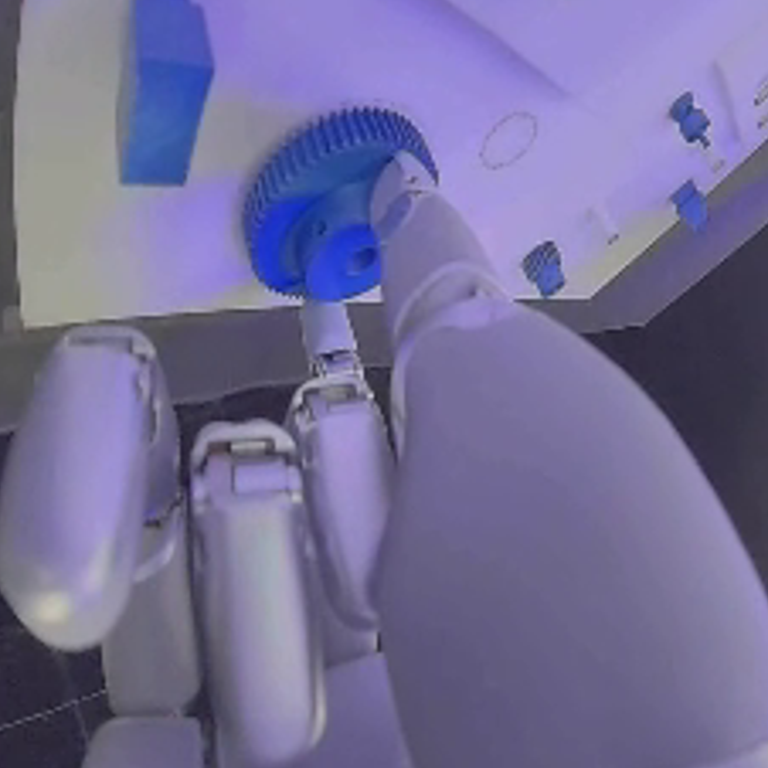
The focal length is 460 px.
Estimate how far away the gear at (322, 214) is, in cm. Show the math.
Actual span: about 5.5 cm
Edge pixels: (283, 295), (375, 109)
Span in pixels = sqrt((375 - 283)^2 + (295 - 109)^2) = 208 px
Depth = focal length * actual span / span in pixels = 460 * 5.5 / 208 = 12.2 cm
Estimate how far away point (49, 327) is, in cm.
10.9
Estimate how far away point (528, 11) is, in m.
0.096
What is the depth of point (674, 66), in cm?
16.1
